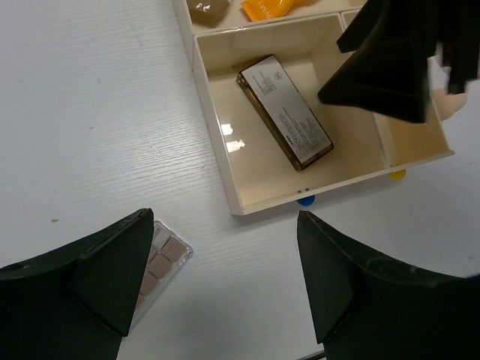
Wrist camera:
(1) is the gripper right of the pale wooden three-compartment tray at (376, 145)
Answer yes or no.
Solution: No.
(2) The pale wooden three-compartment tray at (376, 145) — how far ahead of the fingertips along the approach axis?
Solution: Around 127 millimetres to go.
